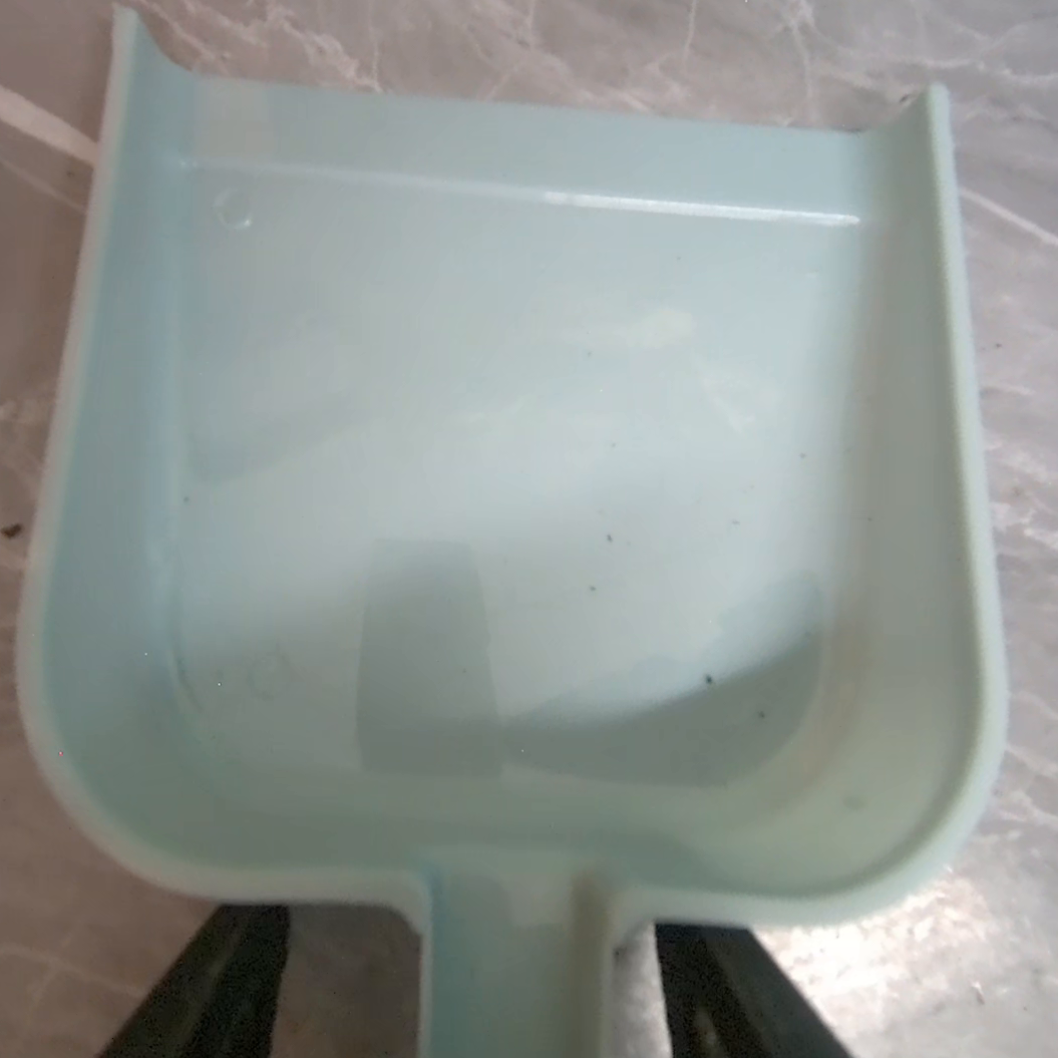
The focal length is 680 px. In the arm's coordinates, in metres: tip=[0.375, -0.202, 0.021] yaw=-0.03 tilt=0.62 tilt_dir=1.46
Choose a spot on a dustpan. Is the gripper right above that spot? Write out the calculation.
Dustpan: at (508, 632)
Spot straight below the gripper: (465, 886)
Offset right in the image ≈ 0.007 m
Offset up in the image ≈ 0.035 m
Image right, in the arm's axes = (cos(yaw), sin(yaw)) = (cos(-0.03), sin(-0.03)) = (1.000, -0.030)
Image up, in the arm's axes = (-sin(yaw), cos(yaw)) = (0.030, 1.000)
Move = offset right × image right + offset up × image up = 0.007 × (1.000, -0.030) + 0.035 × (0.030, 1.000) = (0.008, 0.035) m
Target = tip + move = (0.375, -0.202) + (0.008, 0.035) = (0.383, -0.167) m
Length of the move = √(0.008² + 0.035²) = 0.036 m
Lined up (within 0.02 m)? 0.036 ≥ 0.02, so no
